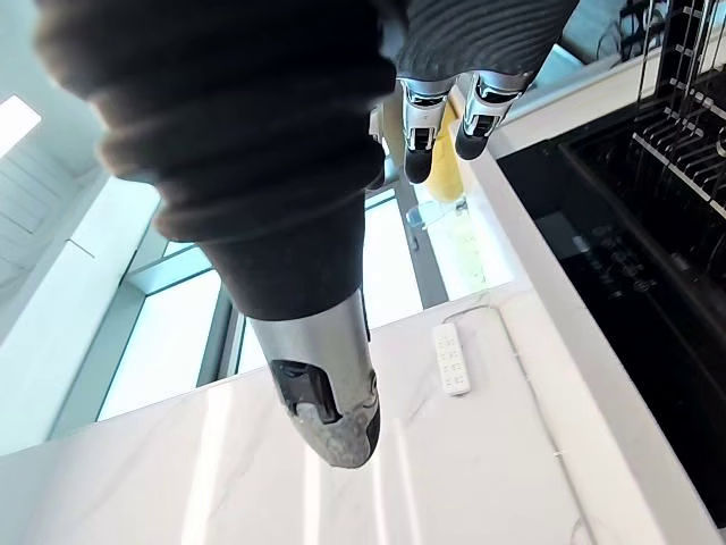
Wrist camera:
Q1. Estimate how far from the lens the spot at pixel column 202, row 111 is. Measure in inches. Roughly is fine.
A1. 2

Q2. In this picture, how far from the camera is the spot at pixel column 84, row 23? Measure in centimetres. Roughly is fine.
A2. 4

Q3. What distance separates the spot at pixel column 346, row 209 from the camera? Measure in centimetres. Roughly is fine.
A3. 6

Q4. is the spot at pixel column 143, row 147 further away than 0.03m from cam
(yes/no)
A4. yes

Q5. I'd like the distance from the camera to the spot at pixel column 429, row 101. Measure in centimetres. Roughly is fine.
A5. 15

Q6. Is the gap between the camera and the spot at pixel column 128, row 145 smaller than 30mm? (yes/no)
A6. no

